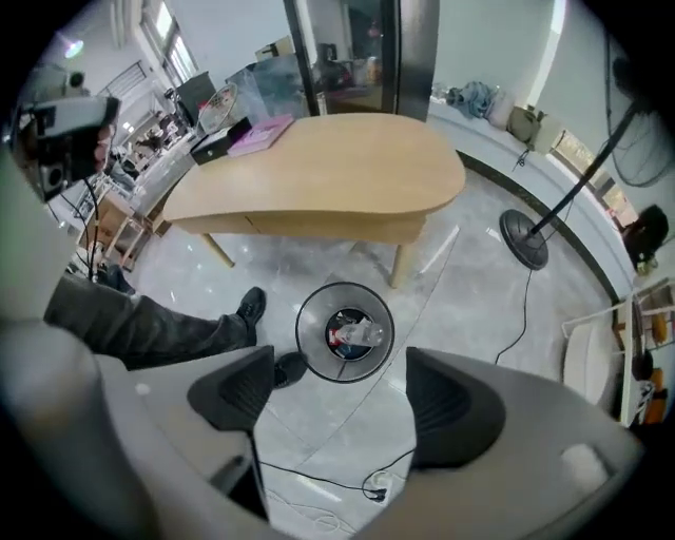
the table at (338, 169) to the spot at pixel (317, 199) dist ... 9.4 centimetres
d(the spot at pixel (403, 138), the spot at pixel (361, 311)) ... 57.0 centimetres
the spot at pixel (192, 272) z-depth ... 84.1 centimetres
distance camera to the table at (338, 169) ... 29.1 centimetres
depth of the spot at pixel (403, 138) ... 32.1 centimetres
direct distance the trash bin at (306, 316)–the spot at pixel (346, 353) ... 24.6 centimetres
